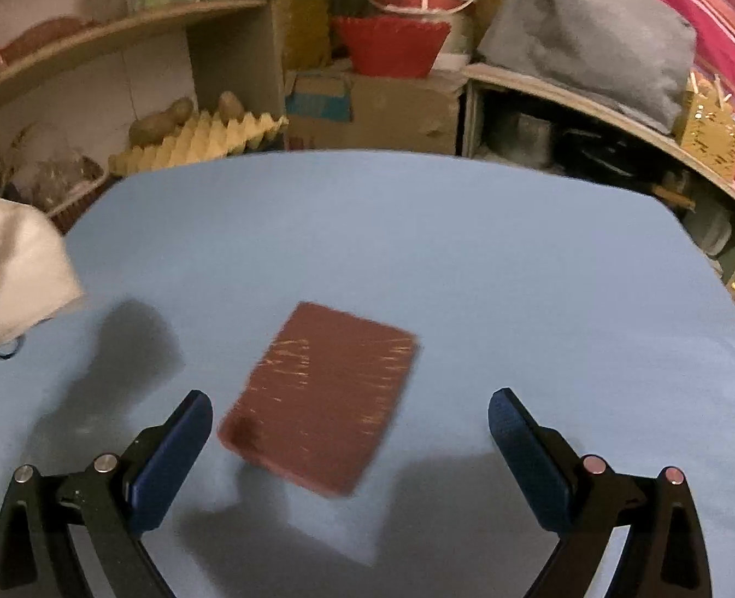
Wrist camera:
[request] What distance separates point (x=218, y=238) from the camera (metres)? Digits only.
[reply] 0.228
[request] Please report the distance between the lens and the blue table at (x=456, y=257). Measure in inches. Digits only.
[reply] 8.4
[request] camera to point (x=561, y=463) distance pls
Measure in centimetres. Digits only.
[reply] 6.7
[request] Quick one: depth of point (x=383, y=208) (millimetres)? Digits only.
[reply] 248
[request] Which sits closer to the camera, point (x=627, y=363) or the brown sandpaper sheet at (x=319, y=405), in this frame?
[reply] brown sandpaper sheet at (x=319, y=405)
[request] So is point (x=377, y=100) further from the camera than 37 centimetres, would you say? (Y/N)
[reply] Y.
